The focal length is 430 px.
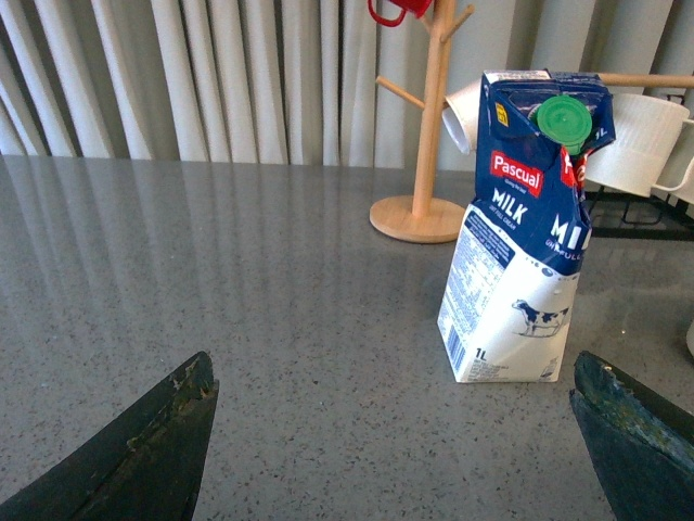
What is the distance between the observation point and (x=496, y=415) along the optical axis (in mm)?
283

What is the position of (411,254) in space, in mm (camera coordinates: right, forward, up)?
(71, 483, 15)

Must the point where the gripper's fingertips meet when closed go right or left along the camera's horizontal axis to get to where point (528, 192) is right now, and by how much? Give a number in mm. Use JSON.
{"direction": "right", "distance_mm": 95}

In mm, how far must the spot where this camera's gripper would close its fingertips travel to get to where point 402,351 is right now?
243

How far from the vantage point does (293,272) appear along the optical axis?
43.9 cm

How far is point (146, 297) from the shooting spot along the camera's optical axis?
0.391m

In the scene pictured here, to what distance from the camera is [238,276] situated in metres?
0.431

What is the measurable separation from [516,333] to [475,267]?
54mm

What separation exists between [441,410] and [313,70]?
1.913 ft

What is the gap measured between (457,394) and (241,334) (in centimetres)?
17.3

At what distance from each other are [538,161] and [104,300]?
0.365 m

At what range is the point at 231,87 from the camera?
0.692 meters

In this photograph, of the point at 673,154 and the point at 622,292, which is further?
the point at 673,154

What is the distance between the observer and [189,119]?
731mm

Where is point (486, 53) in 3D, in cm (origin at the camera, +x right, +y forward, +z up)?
(21.0, 65.0, 32.3)

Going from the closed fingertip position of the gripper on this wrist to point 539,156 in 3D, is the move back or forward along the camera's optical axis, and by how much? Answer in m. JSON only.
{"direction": "forward", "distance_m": 0.131}

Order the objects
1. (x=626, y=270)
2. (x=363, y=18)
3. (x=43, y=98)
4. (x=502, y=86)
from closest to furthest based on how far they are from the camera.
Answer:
(x=502, y=86) < (x=626, y=270) < (x=363, y=18) < (x=43, y=98)

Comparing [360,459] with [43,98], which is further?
[43,98]

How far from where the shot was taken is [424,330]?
361mm

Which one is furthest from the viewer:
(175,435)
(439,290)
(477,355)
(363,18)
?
(363,18)

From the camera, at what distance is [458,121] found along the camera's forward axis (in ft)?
1.565

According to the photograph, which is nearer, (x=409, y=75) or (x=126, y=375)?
(x=126, y=375)

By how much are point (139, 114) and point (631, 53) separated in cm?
79.3

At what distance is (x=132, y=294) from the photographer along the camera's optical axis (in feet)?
1.296

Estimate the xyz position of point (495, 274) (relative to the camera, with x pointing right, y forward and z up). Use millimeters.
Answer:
(94, 276, -4)

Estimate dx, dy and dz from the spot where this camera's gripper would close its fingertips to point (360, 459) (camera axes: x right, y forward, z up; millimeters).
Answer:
(-1, 149, -90)

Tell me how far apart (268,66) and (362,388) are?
22.03 inches
